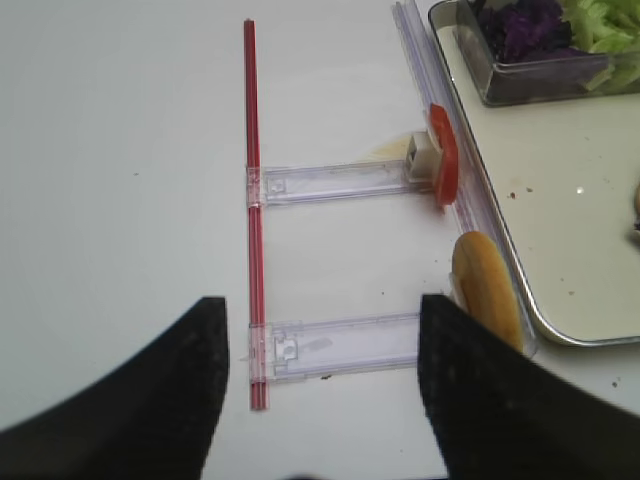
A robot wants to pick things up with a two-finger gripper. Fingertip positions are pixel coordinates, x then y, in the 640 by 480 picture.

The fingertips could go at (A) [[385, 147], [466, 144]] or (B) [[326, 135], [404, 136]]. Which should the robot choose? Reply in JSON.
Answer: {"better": "A", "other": "misses"}

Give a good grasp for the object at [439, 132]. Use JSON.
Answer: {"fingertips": [[389, 158], [465, 156]]}

